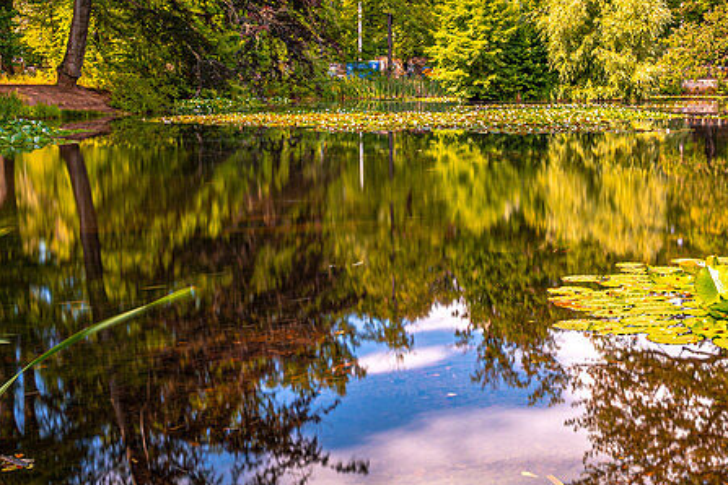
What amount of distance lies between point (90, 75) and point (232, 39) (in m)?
4.39

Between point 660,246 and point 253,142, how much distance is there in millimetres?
11563

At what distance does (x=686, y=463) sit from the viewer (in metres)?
3.04

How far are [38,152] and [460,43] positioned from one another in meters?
19.8

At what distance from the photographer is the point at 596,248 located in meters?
6.89

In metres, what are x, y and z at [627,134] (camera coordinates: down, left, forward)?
(-2.47, -6.06, 17.86)

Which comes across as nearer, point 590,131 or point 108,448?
point 108,448

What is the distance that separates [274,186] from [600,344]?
22.8ft

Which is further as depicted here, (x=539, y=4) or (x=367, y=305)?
(x=539, y=4)

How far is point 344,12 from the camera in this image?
136 feet

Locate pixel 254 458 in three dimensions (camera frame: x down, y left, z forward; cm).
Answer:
(82, 39, 343)

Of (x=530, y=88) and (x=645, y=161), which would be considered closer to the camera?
(x=645, y=161)

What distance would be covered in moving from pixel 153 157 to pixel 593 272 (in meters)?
9.89

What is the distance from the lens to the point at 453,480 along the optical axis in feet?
10.5

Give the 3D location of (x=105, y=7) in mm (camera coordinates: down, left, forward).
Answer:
(-6603, 6999, 23474)

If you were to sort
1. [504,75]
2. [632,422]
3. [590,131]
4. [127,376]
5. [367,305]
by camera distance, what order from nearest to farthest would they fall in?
[632,422]
[127,376]
[367,305]
[590,131]
[504,75]

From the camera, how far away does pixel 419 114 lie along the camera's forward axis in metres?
24.9

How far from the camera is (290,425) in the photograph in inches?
149

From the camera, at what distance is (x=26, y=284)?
6.21 metres

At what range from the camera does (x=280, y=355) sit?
15.2 feet

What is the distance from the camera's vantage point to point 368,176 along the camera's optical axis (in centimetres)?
1178

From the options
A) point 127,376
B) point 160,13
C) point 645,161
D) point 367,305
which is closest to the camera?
point 127,376

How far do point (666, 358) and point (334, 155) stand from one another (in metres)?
10.9
